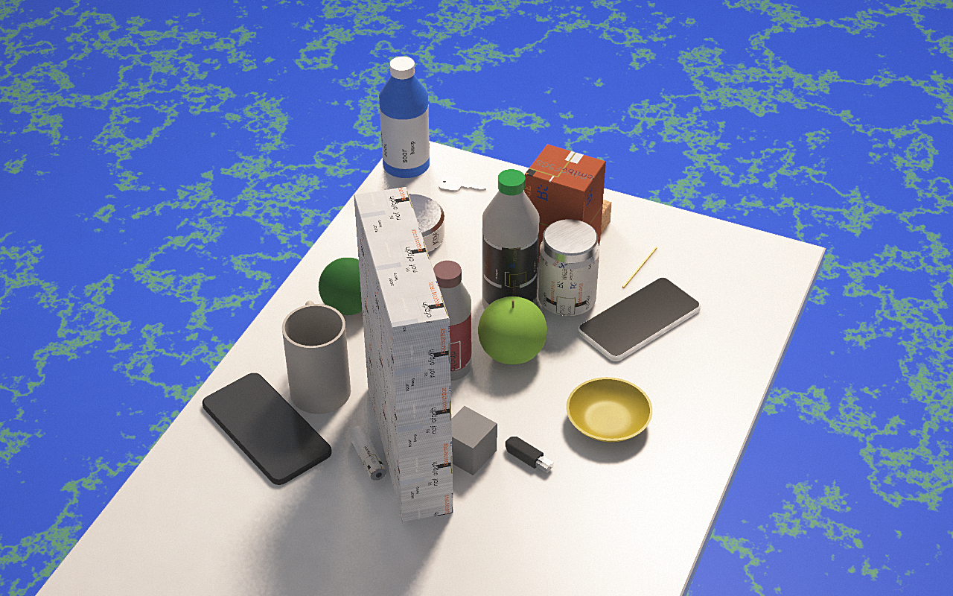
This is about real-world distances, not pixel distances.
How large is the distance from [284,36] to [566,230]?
73.75 inches

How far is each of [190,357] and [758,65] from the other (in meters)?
1.450

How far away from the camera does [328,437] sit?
5.279 ft

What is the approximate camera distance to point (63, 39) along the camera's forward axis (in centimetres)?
341.6

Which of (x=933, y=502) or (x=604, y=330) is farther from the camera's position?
(x=933, y=502)

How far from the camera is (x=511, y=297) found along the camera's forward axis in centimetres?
167.1

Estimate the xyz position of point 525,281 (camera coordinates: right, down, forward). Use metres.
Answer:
(0.055, -0.018, 1.707)

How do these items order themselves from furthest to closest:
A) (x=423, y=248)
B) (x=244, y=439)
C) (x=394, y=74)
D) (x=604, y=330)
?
(x=394, y=74) → (x=604, y=330) → (x=244, y=439) → (x=423, y=248)

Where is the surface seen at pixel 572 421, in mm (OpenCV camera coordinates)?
(102, 131, 1598)

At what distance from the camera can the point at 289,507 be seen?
5.050 ft

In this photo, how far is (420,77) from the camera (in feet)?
10.831

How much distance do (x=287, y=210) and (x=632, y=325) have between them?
4.523ft

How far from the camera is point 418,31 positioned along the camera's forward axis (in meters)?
3.435

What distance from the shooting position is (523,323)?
1643 mm

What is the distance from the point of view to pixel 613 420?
162.1 centimetres

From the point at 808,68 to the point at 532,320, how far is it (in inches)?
74.05

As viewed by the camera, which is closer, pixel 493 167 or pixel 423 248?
pixel 423 248
